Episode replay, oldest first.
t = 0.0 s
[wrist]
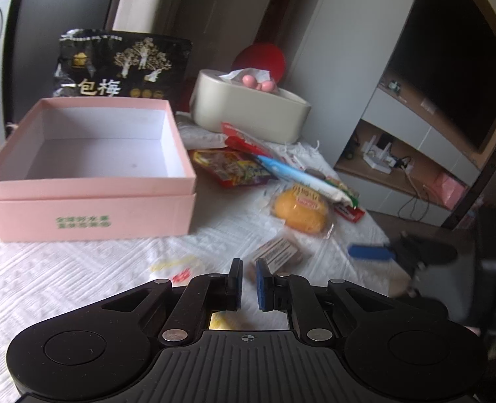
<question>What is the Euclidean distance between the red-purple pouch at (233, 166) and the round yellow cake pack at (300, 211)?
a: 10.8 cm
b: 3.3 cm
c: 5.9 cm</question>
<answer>a</answer>
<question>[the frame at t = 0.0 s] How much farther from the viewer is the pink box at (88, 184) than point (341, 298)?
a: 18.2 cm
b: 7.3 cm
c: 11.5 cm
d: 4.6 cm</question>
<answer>b</answer>
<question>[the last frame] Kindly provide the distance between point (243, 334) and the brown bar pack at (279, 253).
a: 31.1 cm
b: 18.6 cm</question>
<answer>b</answer>
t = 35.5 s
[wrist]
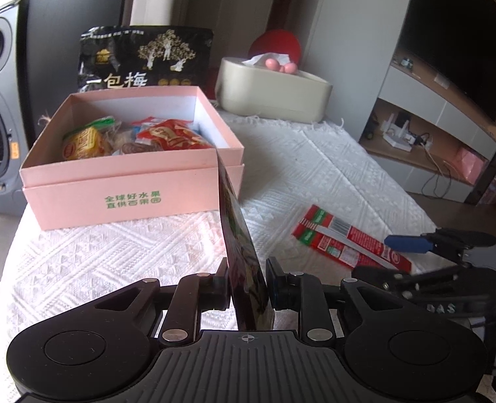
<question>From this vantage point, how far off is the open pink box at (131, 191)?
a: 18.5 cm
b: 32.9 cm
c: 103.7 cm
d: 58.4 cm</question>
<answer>a</answer>
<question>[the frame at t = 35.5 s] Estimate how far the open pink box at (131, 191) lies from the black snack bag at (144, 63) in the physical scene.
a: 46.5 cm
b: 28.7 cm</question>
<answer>b</answer>
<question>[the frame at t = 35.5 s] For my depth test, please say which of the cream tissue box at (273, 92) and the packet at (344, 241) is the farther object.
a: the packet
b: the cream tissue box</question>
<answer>b</answer>
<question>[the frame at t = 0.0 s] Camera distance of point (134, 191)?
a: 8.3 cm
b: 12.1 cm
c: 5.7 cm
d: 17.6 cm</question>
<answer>d</answer>
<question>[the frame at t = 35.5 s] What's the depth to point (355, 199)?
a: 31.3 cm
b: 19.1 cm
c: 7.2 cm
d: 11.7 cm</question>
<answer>a</answer>
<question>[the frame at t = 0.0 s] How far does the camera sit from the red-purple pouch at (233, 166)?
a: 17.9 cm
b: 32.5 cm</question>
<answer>b</answer>
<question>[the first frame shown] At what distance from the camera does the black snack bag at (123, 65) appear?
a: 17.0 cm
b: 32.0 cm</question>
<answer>b</answer>
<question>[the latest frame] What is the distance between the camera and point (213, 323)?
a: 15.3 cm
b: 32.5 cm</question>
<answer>a</answer>
